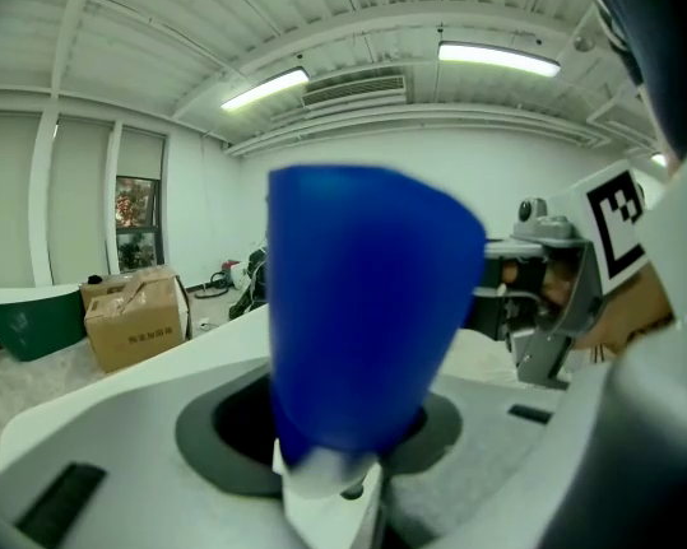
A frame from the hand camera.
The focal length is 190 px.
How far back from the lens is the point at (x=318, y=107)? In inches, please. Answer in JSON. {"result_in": 77.0}
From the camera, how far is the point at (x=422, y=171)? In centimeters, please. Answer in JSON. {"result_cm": 234.1}
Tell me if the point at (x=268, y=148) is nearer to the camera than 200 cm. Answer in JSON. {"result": false}
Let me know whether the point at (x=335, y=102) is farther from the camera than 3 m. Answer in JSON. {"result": false}
